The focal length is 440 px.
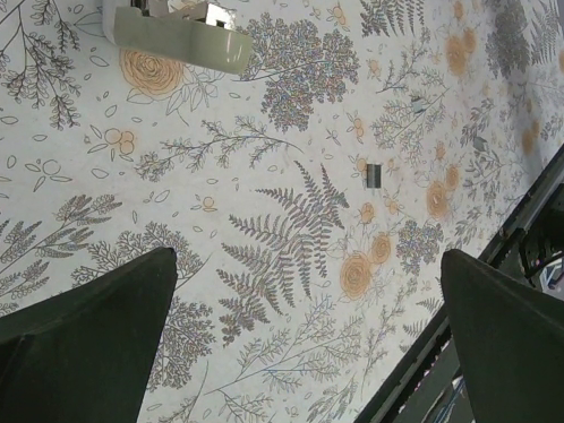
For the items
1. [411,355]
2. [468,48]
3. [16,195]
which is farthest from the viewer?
[468,48]

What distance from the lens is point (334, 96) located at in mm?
368

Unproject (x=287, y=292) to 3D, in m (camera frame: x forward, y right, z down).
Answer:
(0.342, 0.004, 0.062)

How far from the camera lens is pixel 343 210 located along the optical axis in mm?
378

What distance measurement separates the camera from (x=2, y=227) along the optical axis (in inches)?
8.94

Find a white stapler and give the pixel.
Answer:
(172, 18)

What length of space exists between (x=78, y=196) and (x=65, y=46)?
0.08 meters

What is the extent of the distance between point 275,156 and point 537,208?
49.1 centimetres

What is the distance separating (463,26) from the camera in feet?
1.64

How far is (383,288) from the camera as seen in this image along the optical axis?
1.360 feet

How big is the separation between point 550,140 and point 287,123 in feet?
1.82

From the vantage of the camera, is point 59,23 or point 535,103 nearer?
point 59,23

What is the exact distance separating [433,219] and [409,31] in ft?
0.65

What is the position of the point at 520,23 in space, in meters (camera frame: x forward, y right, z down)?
(0.601, 0.344, -0.273)

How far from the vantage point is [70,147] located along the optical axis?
9.64 inches

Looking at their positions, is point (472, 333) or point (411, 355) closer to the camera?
point (472, 333)

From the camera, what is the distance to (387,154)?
1.359 ft

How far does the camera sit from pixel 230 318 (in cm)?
31.0
